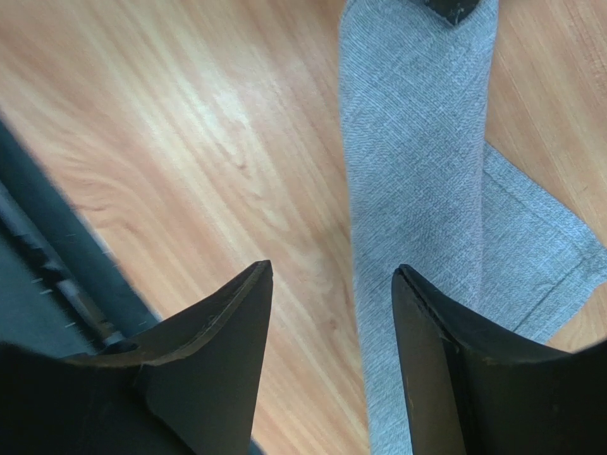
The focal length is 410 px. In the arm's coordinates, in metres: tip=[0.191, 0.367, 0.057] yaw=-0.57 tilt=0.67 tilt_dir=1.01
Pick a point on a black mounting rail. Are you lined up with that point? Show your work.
Black mounting rail: at (3, 201)
Spot straight below the gripper: (332, 243)
Gap right in the picture ≈ -0.161 m
Gap up in the picture ≈ 0.020 m
Picture right, in the arm's axes = (cos(yaw), sin(yaw)) = (cos(-0.57), sin(-0.57)) = (0.842, -0.540)
Picture up, in the arm's axes = (-sin(yaw), cos(yaw)) = (0.540, 0.842)
Move = gap right × picture right + gap up × picture up = -0.161 × (0.842, -0.540) + 0.020 × (0.540, 0.842) = (-0.125, 0.104) m
Goal = tip + move = (0.191, 0.367) + (-0.125, 0.104) = (0.066, 0.471) m
Length of the move = √((-0.125)² + 0.104²) = 0.163 m
Lined up (within 0.02 m)? 0.163 ≥ 0.02, so no
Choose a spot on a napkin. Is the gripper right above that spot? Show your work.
Napkin: at (412, 161)
Spot straight below the gripper: (332, 243)
Gap right in the picture ≈ 0.032 m
Gap up in the picture ≈ 0.039 m
Picture right, in the arm's axes = (cos(yaw), sin(yaw)) = (cos(-0.57), sin(-0.57)) = (0.842, -0.540)
Picture up, in the arm's axes = (-sin(yaw), cos(yaw)) = (0.540, 0.842)
Move = gap right × picture right + gap up × picture up = 0.032 × (0.842, -0.540) + 0.039 × (0.540, 0.842) = (0.048, 0.016) m
Goal = tip + move = (0.191, 0.367) + (0.048, 0.016) = (0.239, 0.383) m
Length of the move = √(0.048² + 0.016²) = 0.051 m
Lined up (within 0.02 m)? 0.051 ≥ 0.02, so no
